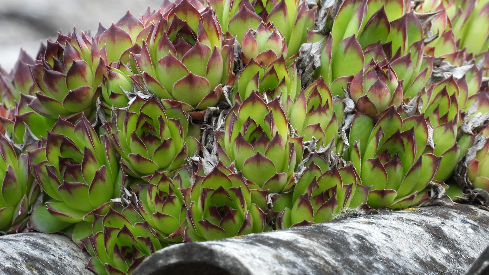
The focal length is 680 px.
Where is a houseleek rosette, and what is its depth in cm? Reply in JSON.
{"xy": [73, 175], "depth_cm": 37.1}
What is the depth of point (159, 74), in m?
0.378
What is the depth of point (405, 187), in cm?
36.7
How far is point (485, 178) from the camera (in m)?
0.385
